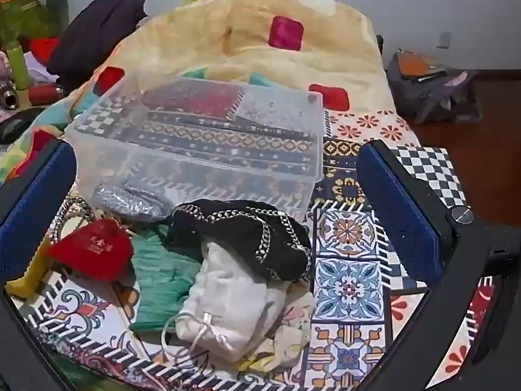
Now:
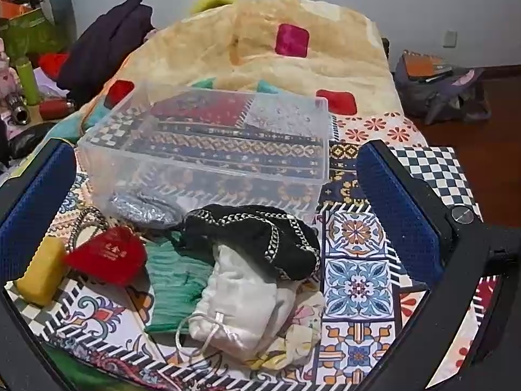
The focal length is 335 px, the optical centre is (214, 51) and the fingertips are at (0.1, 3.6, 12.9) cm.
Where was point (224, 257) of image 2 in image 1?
[213, 255]
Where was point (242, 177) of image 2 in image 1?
[232, 172]
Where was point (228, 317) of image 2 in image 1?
[217, 318]
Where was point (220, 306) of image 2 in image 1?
[209, 306]
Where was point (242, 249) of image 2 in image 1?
[233, 248]
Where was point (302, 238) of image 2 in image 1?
[293, 236]
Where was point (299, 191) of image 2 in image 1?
[290, 187]
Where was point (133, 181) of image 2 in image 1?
[121, 172]
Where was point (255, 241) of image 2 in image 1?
[246, 240]
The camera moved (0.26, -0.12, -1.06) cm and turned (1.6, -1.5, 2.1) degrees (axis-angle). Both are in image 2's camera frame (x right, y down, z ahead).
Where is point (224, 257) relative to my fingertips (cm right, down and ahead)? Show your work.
Match in image 1: (213, 255)
Lens distortion: too large to triangulate
Estimated depth: about 20.7 cm
Right of the camera: about 0.7 cm
Down from the camera: about 14.8 cm
Offset = (right, down, depth) - fingertips = (0.7, 14.8, 20.7) - (0.1, 3.6, 12.9) = (0.6, 11.2, 7.8) cm
Between the fingers? no
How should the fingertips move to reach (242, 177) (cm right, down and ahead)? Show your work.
Match in image 1: (232, 172)
Lens distortion: small
Corrected for the turn = (232, 172) rotated by (-1.6, 1.5, -2.1) degrees = (246, 182)
Parallax in y = 182 - 177 = 5 px, too small to triangulate
Estimated depth: about 28.6 cm
Right of the camera: about 2.6 cm
Down from the camera: about 11.4 cm
Offset = (right, down, depth) - fingertips = (2.6, 11.4, 28.6) - (0.1, 3.6, 12.9) = (2.5, 7.8, 15.7) cm
Between the fingers? no
